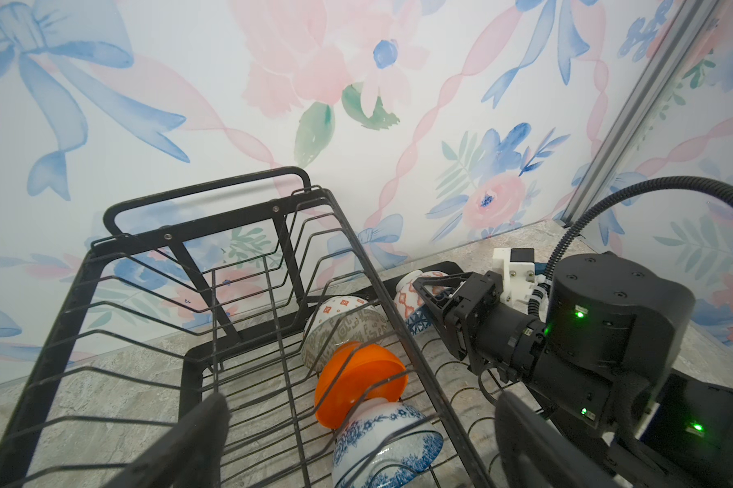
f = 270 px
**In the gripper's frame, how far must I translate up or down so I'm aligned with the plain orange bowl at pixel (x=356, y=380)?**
16.7 centimetres down.

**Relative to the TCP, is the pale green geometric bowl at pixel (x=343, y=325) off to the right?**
no

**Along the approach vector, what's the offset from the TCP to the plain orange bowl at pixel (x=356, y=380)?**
Approximately 14.8 centimetres.

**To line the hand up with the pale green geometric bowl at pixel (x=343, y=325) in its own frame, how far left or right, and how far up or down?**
1.9 centimetres left; 13.4 centimetres down.

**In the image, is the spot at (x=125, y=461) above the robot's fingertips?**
No.

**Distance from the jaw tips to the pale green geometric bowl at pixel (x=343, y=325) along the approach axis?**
19.4 centimetres forward.

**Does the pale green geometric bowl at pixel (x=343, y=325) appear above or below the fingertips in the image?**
Above.

